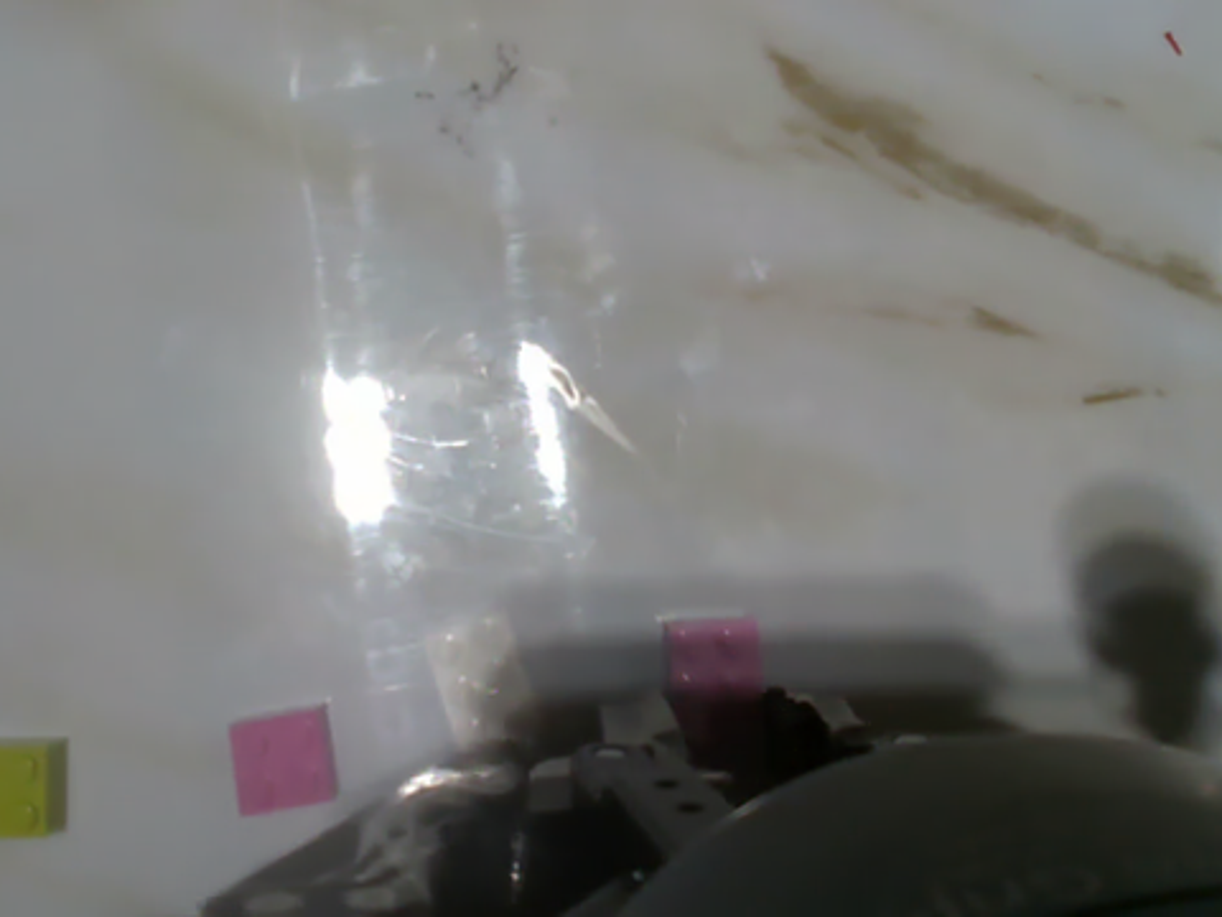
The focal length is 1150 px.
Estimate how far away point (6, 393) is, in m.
0.219
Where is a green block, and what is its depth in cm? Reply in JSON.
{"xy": [11, 767], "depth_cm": 20.6}
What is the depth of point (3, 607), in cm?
21.6
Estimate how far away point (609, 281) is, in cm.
22.1
